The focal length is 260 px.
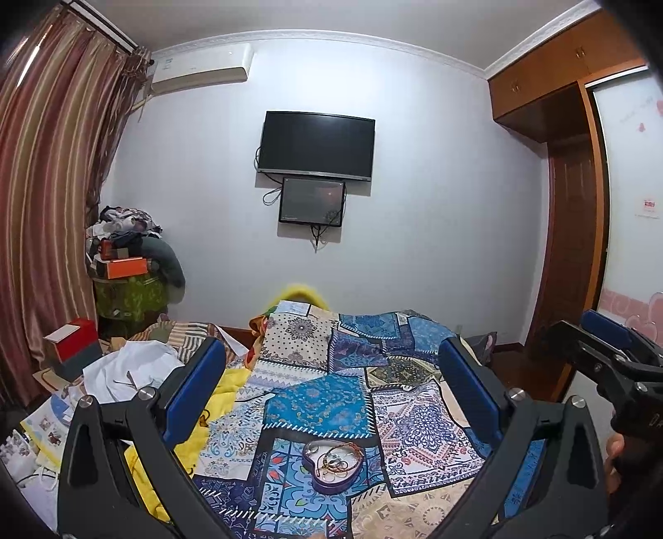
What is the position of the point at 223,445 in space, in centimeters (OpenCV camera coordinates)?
(-20.4, 33.5, 36.1)

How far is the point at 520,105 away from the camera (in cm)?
121.8

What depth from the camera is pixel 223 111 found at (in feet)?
4.871

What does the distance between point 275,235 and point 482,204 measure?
1.585m

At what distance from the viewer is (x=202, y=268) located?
1653 mm

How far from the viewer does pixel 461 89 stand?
5.071ft

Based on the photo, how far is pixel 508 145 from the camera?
164.5 cm

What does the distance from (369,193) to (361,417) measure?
1.450 meters

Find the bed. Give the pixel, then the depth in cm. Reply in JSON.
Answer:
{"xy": [414, 419], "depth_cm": 40.8}

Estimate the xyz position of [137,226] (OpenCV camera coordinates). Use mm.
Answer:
(-1289, -275, 1313)

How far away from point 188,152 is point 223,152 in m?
0.296

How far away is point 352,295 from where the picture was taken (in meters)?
1.760

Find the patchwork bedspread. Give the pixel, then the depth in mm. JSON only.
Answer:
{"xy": [315, 406], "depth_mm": 488}

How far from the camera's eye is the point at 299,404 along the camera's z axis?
48.1 cm

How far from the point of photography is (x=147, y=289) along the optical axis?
1332mm

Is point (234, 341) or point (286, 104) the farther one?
point (286, 104)

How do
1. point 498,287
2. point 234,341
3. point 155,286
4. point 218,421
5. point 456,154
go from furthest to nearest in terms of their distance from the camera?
point 498,287 → point 456,154 → point 155,286 → point 234,341 → point 218,421

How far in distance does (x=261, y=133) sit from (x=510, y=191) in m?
2.023

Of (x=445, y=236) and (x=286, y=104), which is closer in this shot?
(x=286, y=104)
